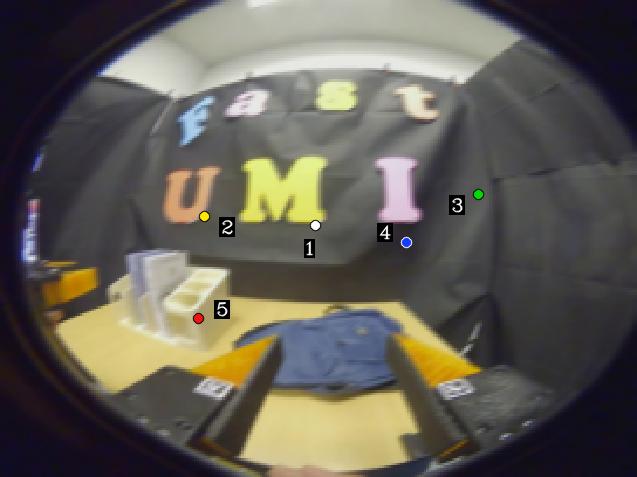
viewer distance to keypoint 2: 89 cm
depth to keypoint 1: 84 cm
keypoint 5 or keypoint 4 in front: Keypoint 5
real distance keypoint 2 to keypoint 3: 120 cm
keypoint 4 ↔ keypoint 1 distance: 36 cm
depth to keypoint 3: 73 cm
